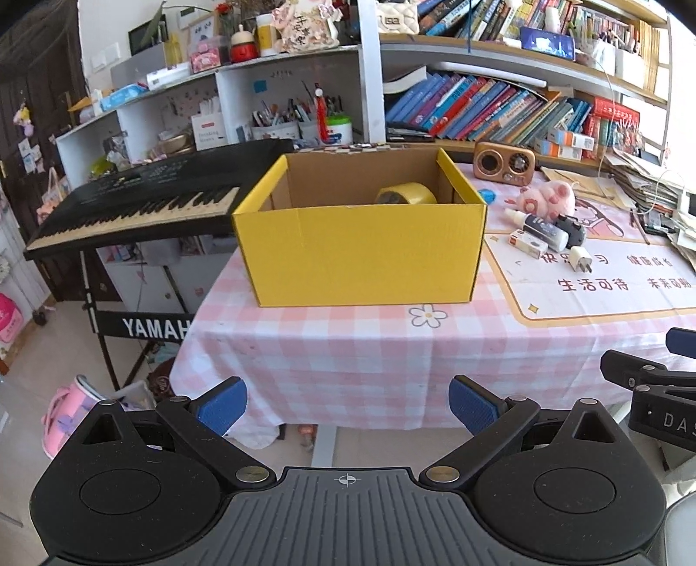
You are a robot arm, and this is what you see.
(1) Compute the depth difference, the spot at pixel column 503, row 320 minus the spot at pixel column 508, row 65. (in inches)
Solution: -14.2 in.
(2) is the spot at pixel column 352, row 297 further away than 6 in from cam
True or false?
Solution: True.
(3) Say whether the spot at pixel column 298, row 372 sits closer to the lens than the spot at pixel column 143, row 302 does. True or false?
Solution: True.
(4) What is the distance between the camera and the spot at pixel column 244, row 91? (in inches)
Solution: 33.0 in.
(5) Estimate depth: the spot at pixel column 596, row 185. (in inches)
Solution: 24.9 in.
